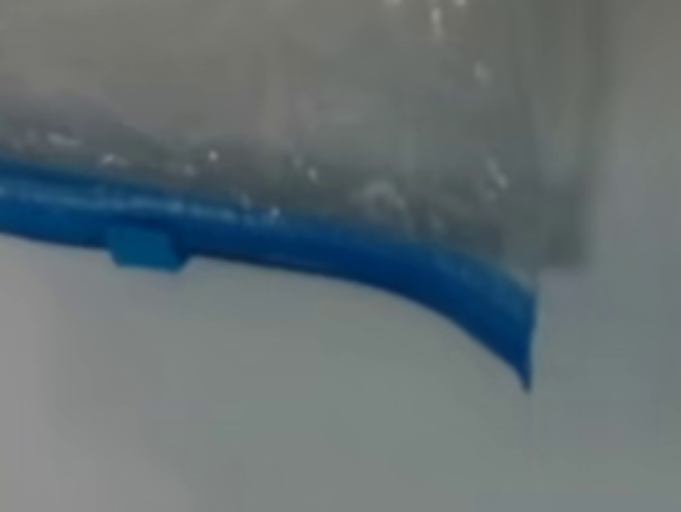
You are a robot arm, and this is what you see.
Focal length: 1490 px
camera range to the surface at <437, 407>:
18.2 centimetres
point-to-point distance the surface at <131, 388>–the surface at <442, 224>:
5.8 centimetres
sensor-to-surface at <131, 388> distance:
21.3 centimetres
